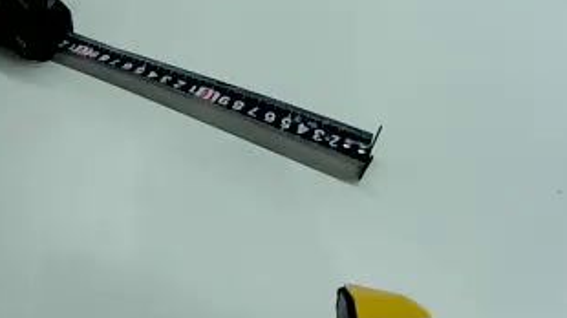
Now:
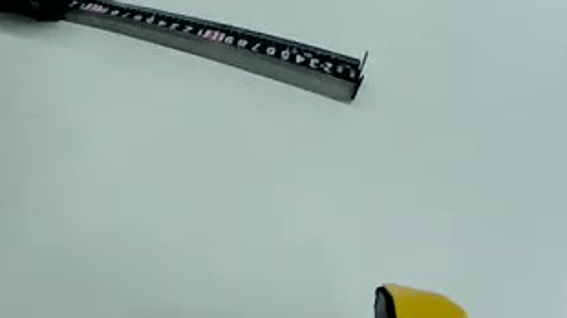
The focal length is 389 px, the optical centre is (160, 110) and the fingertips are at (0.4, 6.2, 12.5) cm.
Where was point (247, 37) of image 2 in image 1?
[245, 98]
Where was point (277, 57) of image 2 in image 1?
[276, 125]
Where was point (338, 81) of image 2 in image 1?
[345, 158]
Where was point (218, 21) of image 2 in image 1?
[214, 77]
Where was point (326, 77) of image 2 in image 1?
[331, 153]
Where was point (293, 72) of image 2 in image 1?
[295, 144]
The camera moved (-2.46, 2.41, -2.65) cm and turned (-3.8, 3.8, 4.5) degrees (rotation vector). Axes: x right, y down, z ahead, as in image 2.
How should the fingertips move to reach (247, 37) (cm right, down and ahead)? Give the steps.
Same point in image 1: (245, 98)
Lens distortion: small
Corrected for the turn = (245, 98) rotated by (3.8, -3.8, -4.5) degrees = (216, 67)
Disparity in x = 216 - 247 = -31 px
Pixels from centre = 216 - 160 = 56 px
Depth = (focal length * move right - pixels from centre * move ahead) / disparity = (389 * (-2.46) - 56 * (-2.65)) / (-31) = (-956.94 - (-148.4)) / (-31) = -808.54 / (-31) = 26.1 cm
Right of the camera ~ 6.1 cm
Down from the camera ~ -5.1 cm
From the fingertips = (right, down, depth) - fingertips = (6.1, -5.1, 26.1) - (0.4, 6.2, 12.5) = (5.7, -11.3, 13.6) cm
Would the fingertips close on that exact spot? no
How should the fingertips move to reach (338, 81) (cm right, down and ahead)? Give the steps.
Same point in image 1: (345, 158)
Lens distortion: too large to triangulate
Depth ~ 22.6 cm
Right of the camera ~ 11.2 cm
Down from the camera ~ -1.9 cm
From the fingertips = (right, down, depth) - fingertips = (11.2, -1.9, 22.6) - (0.4, 6.2, 12.5) = (10.8, -8.1, 10.1) cm
Would the fingertips close on that exact spot? no
